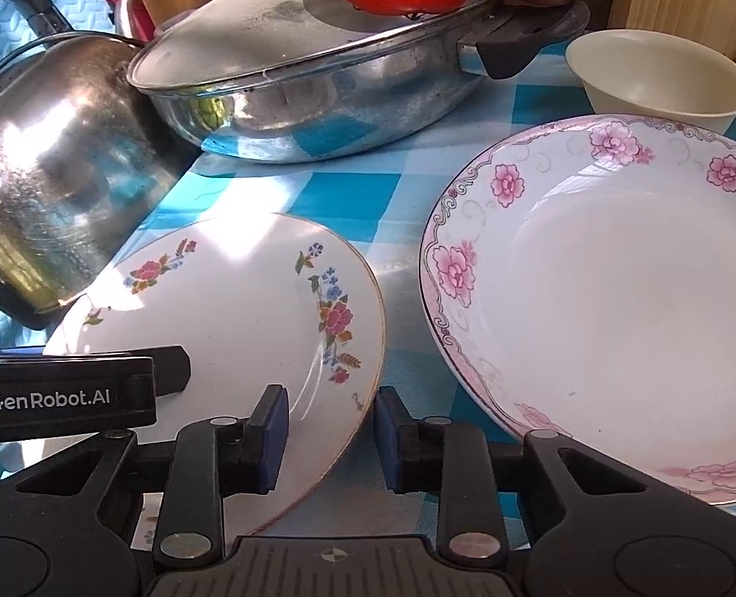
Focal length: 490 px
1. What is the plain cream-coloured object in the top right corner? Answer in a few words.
A bowl
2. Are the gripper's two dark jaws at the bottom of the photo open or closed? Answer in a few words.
They are open
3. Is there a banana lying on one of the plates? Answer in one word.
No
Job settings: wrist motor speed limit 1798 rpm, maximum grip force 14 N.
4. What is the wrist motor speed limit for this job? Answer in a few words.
1798 rpm
5. What distance separates the deep pink-flowered plate at (648, 304) from the camera?
Roughly 16.8 cm.
